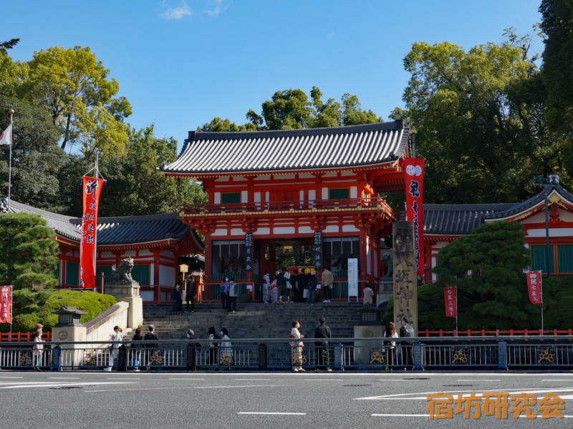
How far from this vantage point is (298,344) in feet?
59.1

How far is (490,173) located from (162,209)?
71.3 feet

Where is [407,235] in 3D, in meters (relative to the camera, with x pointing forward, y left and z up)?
(21.41, -3.81, -0.66)

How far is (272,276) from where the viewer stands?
3706 centimetres

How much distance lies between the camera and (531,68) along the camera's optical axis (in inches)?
1588

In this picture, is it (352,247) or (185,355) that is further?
(352,247)

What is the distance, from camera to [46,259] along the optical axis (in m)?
27.3

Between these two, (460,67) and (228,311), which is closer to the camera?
(228,311)

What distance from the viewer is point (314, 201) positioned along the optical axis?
3353 centimetres

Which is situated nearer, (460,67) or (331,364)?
(331,364)

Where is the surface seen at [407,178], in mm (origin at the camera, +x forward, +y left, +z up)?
(28703, -5076, 1521)

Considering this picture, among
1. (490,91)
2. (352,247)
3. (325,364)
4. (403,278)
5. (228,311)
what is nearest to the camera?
(325,364)

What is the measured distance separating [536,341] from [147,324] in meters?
14.9

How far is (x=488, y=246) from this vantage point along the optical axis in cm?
2344

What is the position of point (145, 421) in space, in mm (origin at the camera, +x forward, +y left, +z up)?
(8203, 1700, -2492)

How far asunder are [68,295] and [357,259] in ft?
38.8

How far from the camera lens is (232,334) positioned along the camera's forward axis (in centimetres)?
2516

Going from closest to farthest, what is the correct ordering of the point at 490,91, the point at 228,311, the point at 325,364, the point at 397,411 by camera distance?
the point at 397,411
the point at 325,364
the point at 228,311
the point at 490,91

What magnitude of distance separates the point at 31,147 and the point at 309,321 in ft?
90.6

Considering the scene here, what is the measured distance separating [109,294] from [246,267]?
26.6 ft

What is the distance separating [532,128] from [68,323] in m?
29.1

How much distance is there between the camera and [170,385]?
12938 mm

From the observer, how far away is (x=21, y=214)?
27.5 m
